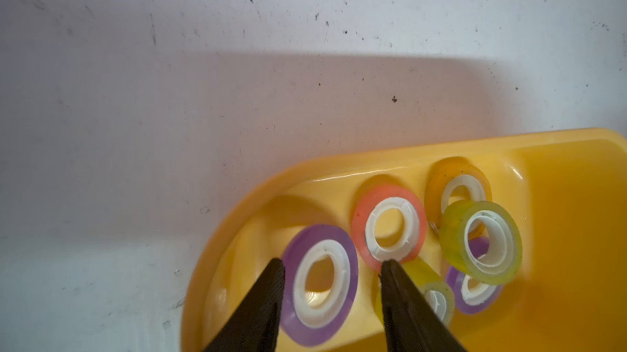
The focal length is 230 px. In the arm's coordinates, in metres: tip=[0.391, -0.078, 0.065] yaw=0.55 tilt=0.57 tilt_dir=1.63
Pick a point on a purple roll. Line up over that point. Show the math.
Purple roll: at (308, 323)
Spot straight below the gripper: (313, 241)
Offset right in the image ~ -0.002 m
Offset up in the image ~ -0.042 m
Image right, in the arm's axes = (cos(yaw), sin(yaw)) = (cos(0.55), sin(0.55)) = (0.853, 0.523)
Image up, in the arm's axes = (-sin(yaw), cos(yaw)) = (-0.523, 0.853)
Move = offset right * image right + offset up * image up = -0.002 * (0.853, 0.523) + (-0.042) * (-0.523, 0.853) = (0.020, -0.037) m
New position = tip + move = (0.391, -0.078) + (0.020, -0.037) = (0.411, -0.115) m
Length of the move = sqrt(0.020**2 + (-0.037)**2) = 0.042 m
Lined up to begin with (within 0.02 m)? 0.042 >= 0.02, so no
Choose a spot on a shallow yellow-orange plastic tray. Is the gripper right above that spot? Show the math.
Shallow yellow-orange plastic tray: at (568, 180)
Spot straight below the gripper: (313, 241)
Offset right in the image ~ 0.181 m
Offset up in the image ~ 0.026 m
Image right, in the arm's axes = (cos(yaw), sin(yaw)) = (cos(0.55), sin(0.55)) = (0.853, 0.523)
Image up, in the arm's axes = (-sin(yaw), cos(yaw)) = (-0.523, 0.853)
Move = offset right * image right + offset up * image up = 0.181 * (0.853, 0.523) + 0.026 * (-0.523, 0.853) = (0.141, 0.117) m
New position = tip + move = (0.391, -0.078) + (0.141, 0.117) = (0.532, 0.039) m
Length of the move = sqrt(0.141**2 + 0.117**2) = 0.183 m
Lined up (within 0.02 m)? 0.183 >= 0.02, so no
